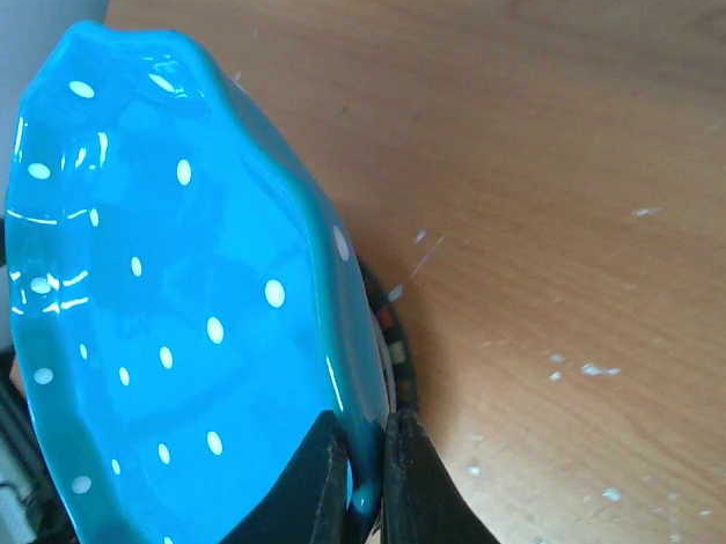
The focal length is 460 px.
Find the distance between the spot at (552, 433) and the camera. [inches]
9.1
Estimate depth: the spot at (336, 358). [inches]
3.0
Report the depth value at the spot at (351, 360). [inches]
3.1
